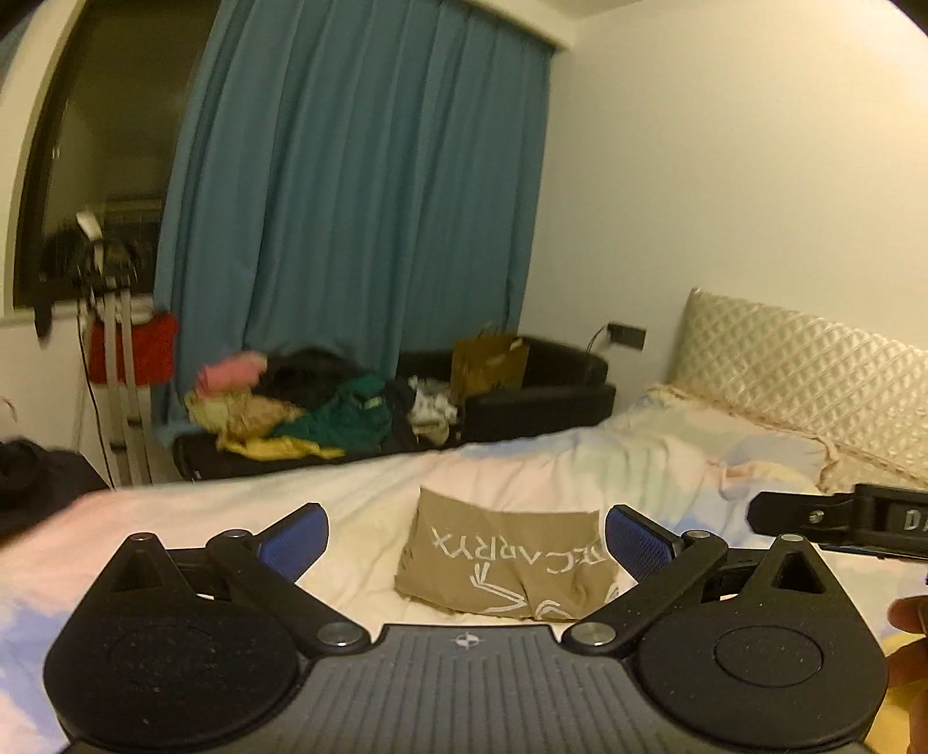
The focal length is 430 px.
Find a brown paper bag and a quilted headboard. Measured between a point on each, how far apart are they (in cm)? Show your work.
Brown paper bag: pixel (490, 360), depth: about 173.8 cm
Quilted headboard: pixel (812, 372), depth: about 99.8 cm
Gap across the image: about 95.2 cm
Depth gap = 173.8 - 99.8 = 74.0 cm
Straight-line distance = sqrt(gap across the image^2 + depth gap^2) = sqrt(95.2^2 + 74.0^2) = 120.6 cm
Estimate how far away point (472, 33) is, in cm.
150.7
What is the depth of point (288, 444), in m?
1.15
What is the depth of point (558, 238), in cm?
192.6
